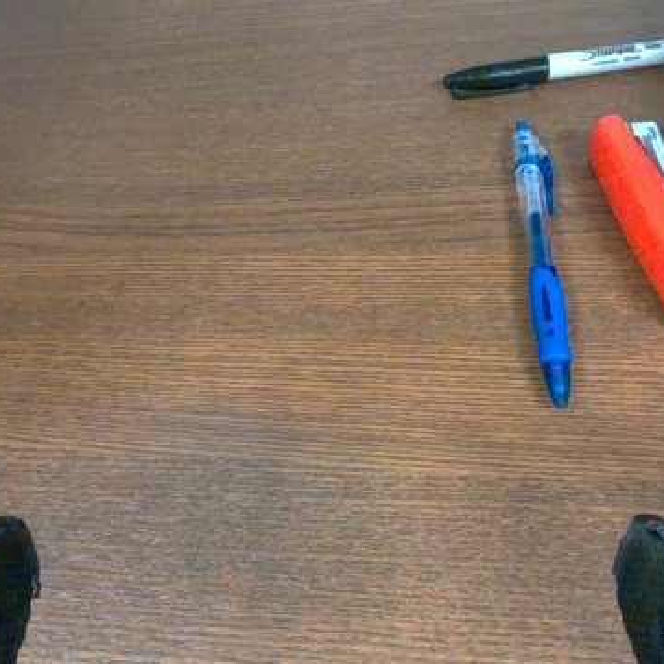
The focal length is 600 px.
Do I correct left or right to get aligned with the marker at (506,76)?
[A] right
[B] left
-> A
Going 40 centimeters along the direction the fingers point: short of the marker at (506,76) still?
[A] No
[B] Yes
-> A
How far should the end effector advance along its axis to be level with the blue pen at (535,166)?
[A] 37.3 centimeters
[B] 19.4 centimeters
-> B
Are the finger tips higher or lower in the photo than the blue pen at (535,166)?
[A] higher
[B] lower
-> B
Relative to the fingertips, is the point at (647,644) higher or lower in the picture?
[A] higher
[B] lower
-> B
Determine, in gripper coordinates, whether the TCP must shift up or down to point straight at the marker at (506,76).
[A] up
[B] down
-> A
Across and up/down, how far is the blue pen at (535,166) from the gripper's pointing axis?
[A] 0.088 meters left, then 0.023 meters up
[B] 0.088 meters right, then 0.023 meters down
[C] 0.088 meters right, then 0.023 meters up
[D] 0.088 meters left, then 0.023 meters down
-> C
